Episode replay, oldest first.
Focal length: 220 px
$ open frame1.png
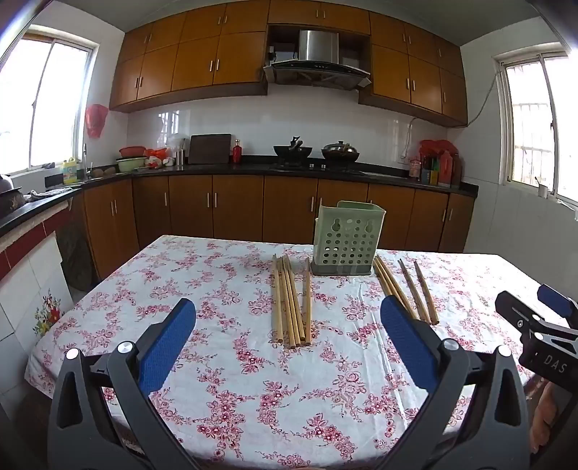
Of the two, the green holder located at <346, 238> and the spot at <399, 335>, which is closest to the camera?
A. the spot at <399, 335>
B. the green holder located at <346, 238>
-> A
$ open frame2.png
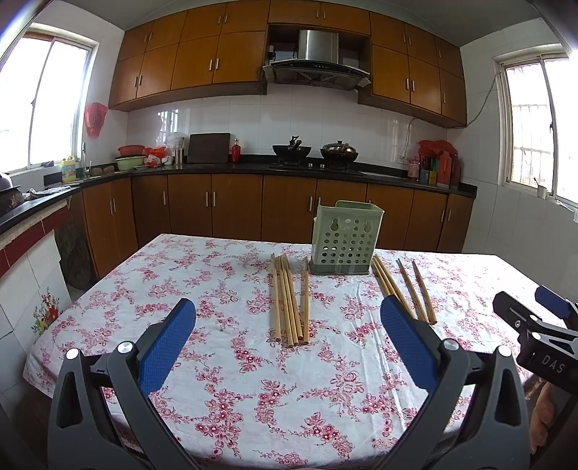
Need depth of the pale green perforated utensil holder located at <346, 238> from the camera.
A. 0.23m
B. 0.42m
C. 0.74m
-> B
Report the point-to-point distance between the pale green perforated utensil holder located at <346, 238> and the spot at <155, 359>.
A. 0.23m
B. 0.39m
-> B
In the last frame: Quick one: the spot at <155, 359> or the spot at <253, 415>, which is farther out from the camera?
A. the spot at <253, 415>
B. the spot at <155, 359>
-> A
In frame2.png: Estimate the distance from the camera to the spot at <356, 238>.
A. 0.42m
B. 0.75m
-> A
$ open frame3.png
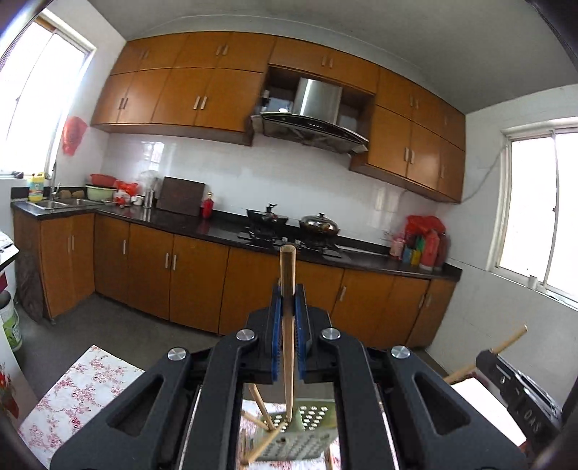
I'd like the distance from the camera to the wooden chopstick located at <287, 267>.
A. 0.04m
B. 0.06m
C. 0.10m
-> C
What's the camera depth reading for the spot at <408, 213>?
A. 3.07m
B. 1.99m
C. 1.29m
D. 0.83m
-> B
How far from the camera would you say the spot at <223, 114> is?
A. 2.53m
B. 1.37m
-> B
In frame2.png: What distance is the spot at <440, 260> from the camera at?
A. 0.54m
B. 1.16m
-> A
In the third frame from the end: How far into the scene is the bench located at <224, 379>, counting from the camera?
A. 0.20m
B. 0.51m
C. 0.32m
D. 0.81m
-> A
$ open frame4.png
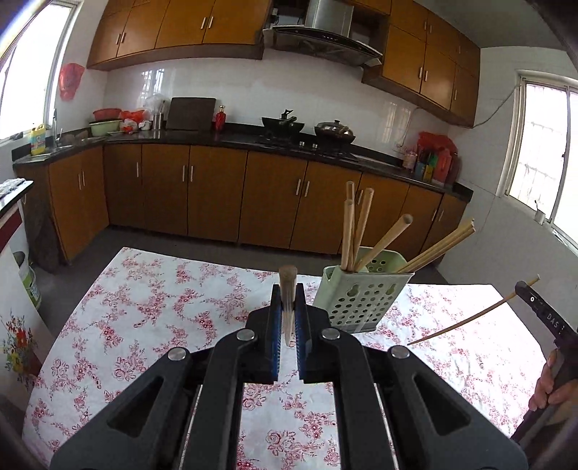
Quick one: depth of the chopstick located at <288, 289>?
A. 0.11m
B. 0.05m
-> A
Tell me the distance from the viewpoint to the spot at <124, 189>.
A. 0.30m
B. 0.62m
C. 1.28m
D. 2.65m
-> C
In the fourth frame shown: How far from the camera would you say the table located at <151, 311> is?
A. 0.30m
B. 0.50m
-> A
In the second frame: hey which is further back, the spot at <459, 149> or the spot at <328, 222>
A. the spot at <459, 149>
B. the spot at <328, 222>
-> A
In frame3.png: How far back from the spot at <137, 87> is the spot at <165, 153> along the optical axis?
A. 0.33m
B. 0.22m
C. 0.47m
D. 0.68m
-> C
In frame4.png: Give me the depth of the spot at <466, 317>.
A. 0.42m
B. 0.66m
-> A
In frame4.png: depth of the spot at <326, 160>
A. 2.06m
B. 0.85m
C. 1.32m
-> C
